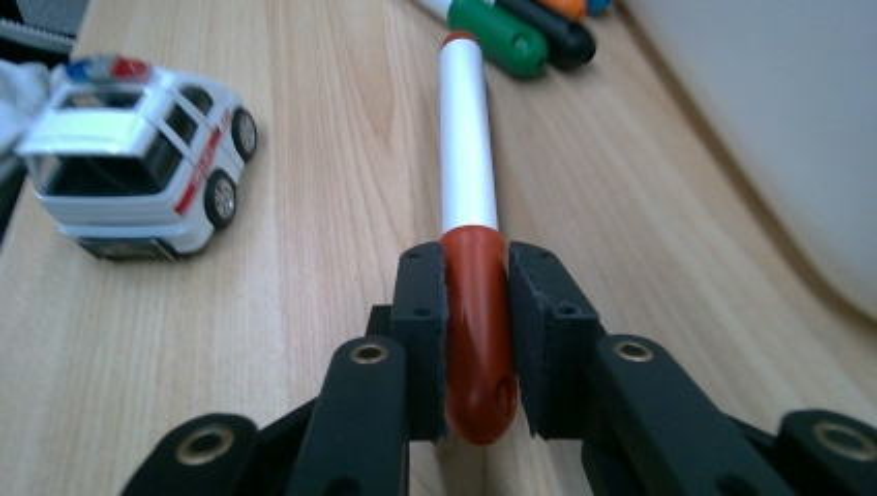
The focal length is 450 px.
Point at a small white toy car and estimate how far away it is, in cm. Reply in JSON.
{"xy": [135, 149], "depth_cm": 10.6}
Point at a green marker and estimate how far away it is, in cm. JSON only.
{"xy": [513, 44], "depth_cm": 16.9}
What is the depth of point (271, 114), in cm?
16.6
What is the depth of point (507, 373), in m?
0.085
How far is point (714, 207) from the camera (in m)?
0.138
